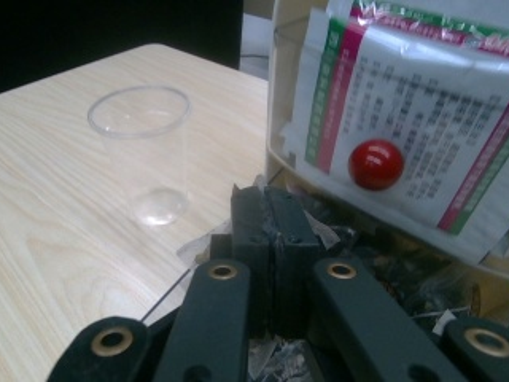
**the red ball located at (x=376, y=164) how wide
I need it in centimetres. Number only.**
1.7

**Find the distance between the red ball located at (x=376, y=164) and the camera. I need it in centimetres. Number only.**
11.2

